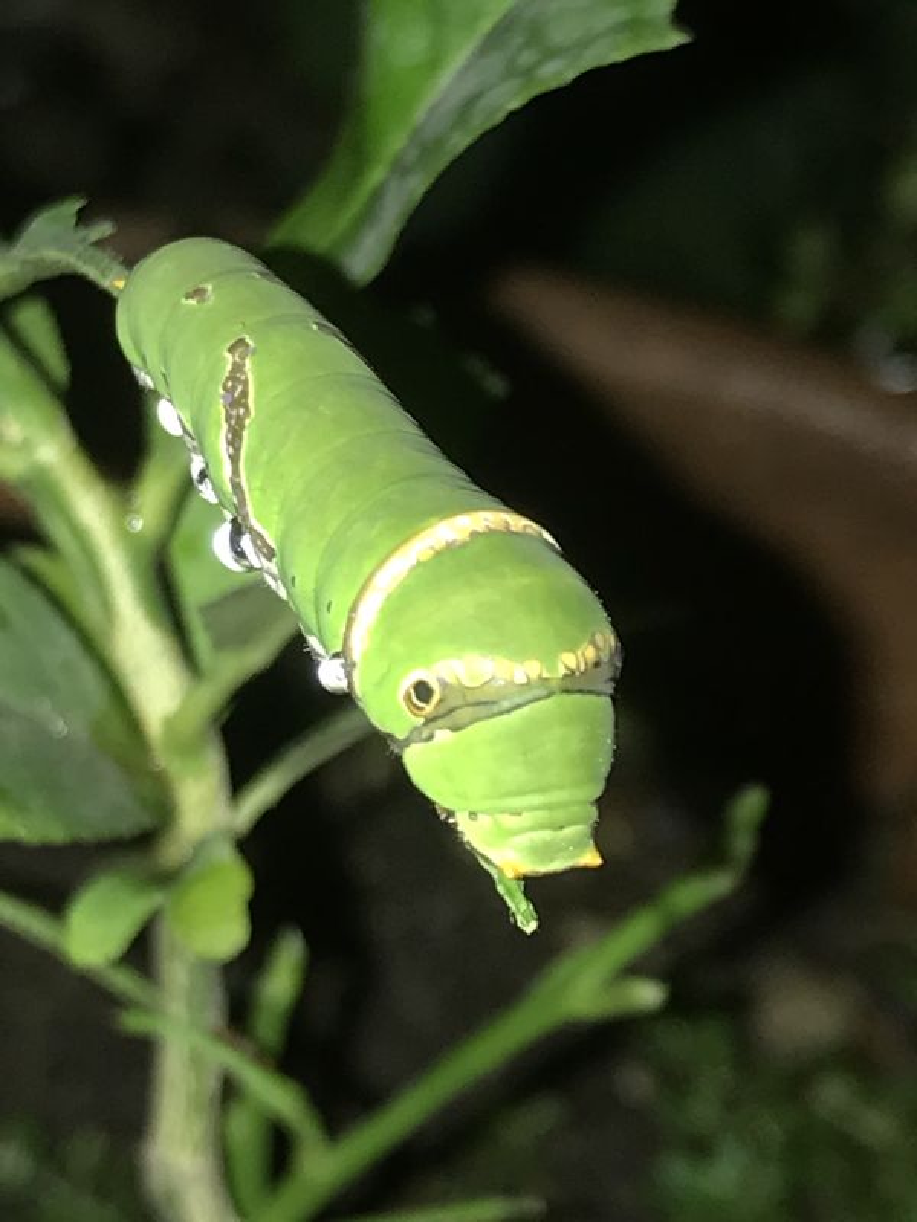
Question: So which is further, the green twig near (269, 1042) or the green leaf near (213, 903)?
Answer: The green twig

Question: Work out how far the green twig near (269, 1042) is from the green leaf near (213, 903).
Answer: 0.034 metres

